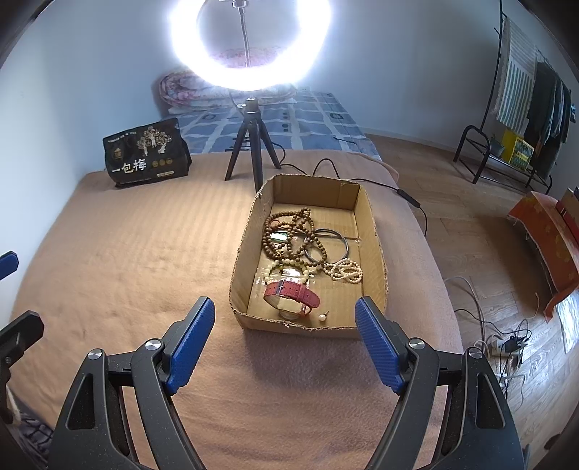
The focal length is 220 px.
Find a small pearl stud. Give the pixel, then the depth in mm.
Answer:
(321, 317), 270 mm

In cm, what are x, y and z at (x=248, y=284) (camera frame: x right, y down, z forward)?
(-4.8, 5.8, 28.9)

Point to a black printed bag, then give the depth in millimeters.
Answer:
(145,156), 453 millimeters

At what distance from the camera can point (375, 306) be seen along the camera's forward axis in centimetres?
10.4

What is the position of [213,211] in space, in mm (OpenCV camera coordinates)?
(-140, -56, 418)

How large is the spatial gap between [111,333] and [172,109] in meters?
1.165

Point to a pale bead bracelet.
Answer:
(344, 271)

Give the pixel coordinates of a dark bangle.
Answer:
(344, 240)

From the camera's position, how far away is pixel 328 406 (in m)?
0.200

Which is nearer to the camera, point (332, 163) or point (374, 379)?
point (374, 379)

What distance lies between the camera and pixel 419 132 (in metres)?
1.464

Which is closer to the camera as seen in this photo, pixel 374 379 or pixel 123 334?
pixel 374 379

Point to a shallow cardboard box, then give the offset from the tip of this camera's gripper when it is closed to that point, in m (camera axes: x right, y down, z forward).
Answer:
(373,231), offset (0.126, -0.049, 0.173)

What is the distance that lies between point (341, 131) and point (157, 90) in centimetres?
101.9

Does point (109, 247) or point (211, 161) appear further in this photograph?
point (211, 161)

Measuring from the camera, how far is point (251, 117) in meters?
0.370

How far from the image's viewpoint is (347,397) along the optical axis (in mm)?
206

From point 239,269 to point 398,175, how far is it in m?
0.524

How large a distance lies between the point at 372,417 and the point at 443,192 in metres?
1.296

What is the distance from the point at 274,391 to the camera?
21.5 cm

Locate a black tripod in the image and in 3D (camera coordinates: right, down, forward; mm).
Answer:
(256, 150), at (-55, -171, 400)

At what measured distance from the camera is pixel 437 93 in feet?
3.816

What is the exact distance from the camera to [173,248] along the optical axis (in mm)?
355
